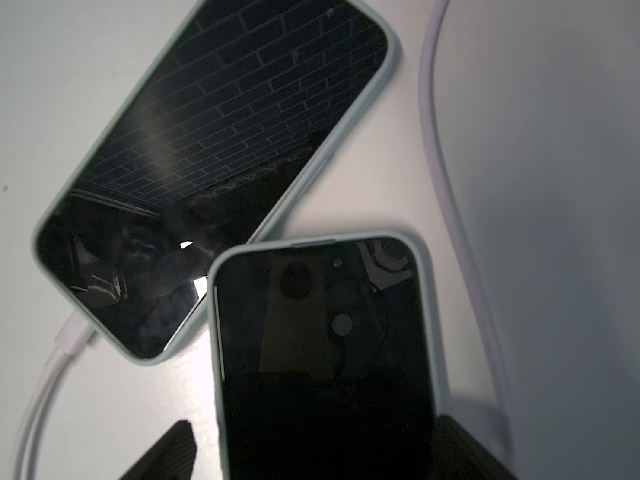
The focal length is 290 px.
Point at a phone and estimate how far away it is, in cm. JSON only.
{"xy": [231, 125], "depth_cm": 11.0}
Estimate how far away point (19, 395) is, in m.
0.122
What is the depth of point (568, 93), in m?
0.107
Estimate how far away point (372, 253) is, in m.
0.102
